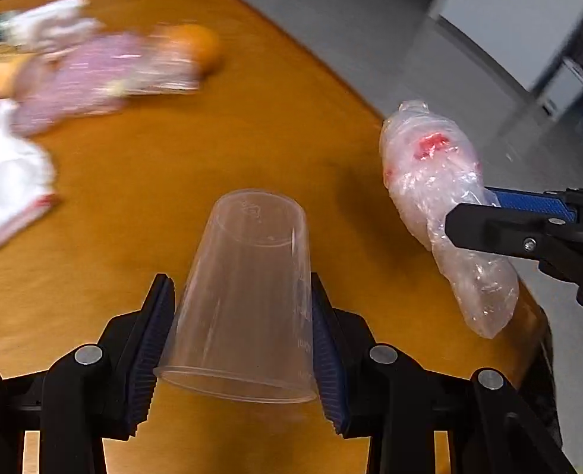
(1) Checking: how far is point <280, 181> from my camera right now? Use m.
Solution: 0.300 m.
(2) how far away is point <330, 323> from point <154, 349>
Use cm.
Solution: 4.4 cm.
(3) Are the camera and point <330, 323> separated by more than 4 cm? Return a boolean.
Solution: True
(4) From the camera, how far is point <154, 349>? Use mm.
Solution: 82 mm.
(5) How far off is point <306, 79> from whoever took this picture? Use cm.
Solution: 38.5 cm.
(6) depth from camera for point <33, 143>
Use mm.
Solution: 240 mm.
